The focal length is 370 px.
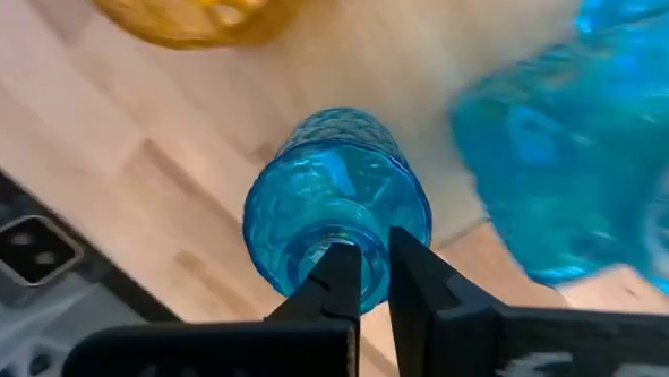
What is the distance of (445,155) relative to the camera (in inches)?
9.53

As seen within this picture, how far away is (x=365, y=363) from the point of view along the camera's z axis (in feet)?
0.982

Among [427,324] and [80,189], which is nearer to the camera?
[427,324]

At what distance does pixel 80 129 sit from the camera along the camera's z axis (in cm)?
24.7

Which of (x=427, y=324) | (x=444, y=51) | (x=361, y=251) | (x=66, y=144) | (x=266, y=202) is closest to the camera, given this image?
(x=427, y=324)

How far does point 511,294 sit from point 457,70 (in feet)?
0.555

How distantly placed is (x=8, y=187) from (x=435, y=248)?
308 mm

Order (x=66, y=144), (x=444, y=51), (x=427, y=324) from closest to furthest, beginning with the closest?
1. (x=427, y=324)
2. (x=444, y=51)
3. (x=66, y=144)

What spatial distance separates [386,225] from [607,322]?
0.253 feet

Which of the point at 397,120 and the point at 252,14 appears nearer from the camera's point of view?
the point at 252,14

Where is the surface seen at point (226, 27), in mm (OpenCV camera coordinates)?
(-35, -52, 117)

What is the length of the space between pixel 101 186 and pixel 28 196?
0.056 metres

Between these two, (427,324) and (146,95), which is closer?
(427,324)

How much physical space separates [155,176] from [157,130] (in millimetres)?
32

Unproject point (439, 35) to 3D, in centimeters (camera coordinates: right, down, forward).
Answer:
(6.3, -9.1, 21.7)

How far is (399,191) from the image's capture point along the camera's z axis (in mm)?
113

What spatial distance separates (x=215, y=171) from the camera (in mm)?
253

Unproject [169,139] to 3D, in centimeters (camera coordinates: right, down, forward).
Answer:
(-11.1, -3.3, 24.7)

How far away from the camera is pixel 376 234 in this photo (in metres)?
0.102

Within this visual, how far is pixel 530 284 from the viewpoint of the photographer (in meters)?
0.271

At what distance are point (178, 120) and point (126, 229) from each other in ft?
0.307

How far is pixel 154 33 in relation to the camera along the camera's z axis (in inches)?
4.54

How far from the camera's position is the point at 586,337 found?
3.5 cm
